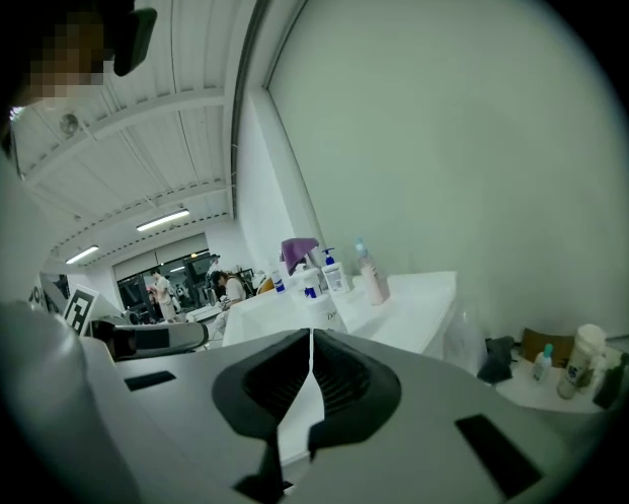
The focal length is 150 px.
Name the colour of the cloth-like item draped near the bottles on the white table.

Purple

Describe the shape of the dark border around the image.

Rounded, like a fisheye vignette

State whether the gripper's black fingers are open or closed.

Closed or nearly closed

Give me the depth of the counter at <398, 306>. A rough figure will do.

35 cm

Tell me the distance between the camera and pixel <326, 245>. A rough figure will do.

104 cm

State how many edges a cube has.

A cube has twelve edges.

Along the optical axis, what's the offset from pixel <351, 151> to pixel <216, 133>? A rough figure will do.

93 cm

